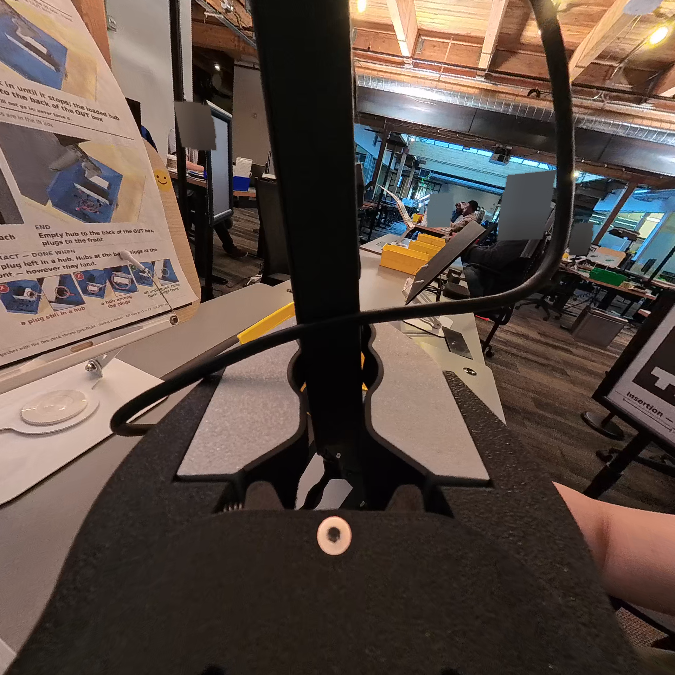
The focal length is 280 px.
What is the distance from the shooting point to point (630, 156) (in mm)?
4704

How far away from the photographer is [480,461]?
0.218ft

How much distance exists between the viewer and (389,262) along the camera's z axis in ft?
5.516

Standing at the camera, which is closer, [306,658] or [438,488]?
[306,658]

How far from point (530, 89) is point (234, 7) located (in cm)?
451.3

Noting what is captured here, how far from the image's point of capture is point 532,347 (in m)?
2.988

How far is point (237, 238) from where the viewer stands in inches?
164.02

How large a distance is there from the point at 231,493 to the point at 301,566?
0.94 inches

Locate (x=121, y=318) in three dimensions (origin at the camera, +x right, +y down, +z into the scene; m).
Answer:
(-0.244, -0.022, 0.319)

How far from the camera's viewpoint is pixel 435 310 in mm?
91

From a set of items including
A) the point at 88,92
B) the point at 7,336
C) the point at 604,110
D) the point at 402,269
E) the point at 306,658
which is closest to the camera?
the point at 306,658

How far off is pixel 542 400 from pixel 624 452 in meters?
1.621

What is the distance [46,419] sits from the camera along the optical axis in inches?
13.64

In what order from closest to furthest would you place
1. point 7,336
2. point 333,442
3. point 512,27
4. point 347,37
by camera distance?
point 347,37 < point 333,442 < point 7,336 < point 512,27

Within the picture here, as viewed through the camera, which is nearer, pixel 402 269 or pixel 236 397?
pixel 236 397

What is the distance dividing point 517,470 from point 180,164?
7.012ft

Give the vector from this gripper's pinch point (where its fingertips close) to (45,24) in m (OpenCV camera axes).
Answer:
(-0.284, -0.296, 0.132)

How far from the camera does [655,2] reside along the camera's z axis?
8.207 feet

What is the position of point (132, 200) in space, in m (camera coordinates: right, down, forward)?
(-0.241, -0.161, 0.333)

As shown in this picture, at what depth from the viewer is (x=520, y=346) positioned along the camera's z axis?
2.943 m

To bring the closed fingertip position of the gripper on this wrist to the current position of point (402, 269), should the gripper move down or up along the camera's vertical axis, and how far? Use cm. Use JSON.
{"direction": "up", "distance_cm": 39.8}

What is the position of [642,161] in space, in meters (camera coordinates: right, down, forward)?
(5.042, -2.907, 4.687)

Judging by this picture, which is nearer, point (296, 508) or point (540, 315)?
point (296, 508)

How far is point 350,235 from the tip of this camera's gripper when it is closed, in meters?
0.066

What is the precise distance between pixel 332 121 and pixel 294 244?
0.030 meters

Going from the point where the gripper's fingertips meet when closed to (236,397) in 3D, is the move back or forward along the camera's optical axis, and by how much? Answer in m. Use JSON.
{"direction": "back", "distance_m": 0.062}

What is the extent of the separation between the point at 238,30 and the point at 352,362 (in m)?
6.854
